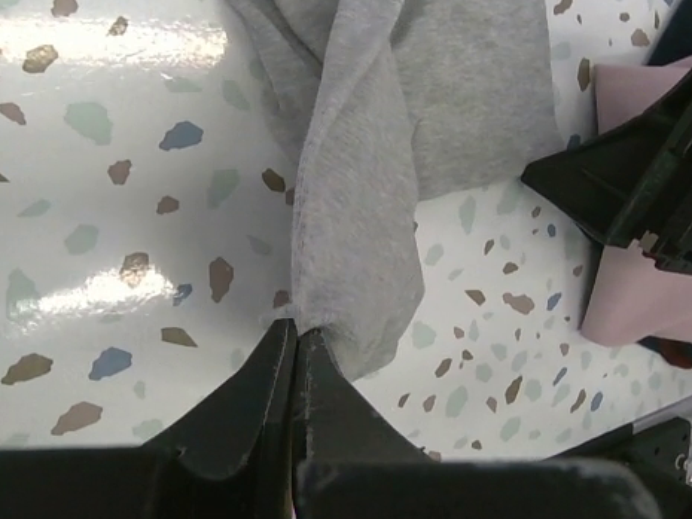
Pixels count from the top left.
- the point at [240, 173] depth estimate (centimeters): 26.3
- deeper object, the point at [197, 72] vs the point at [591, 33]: point at [591, 33]
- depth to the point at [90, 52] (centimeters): 22.1
